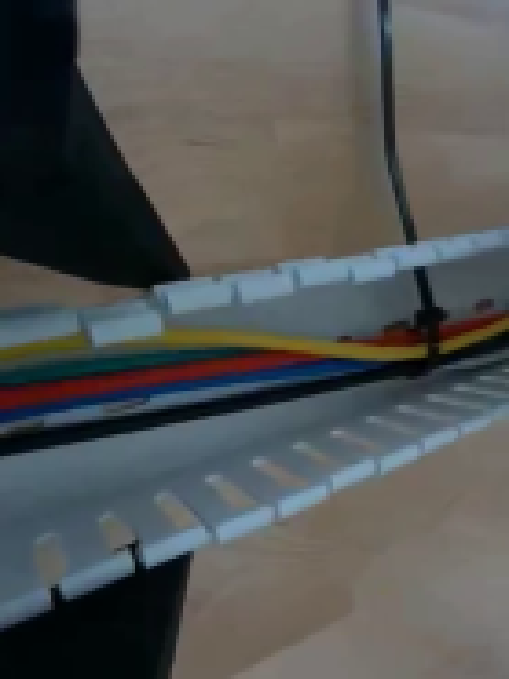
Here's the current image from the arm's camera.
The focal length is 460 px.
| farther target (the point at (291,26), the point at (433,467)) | point at (433,467) |
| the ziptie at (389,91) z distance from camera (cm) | 16 |
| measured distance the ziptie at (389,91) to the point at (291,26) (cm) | 4 |
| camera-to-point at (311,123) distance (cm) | 15 |
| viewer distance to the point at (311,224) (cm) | 15 |
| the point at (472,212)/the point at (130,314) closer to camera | point at (130,314) |
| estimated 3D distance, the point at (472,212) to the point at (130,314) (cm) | 16 |
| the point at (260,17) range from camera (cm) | 14 |
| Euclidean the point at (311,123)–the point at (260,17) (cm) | 3 |
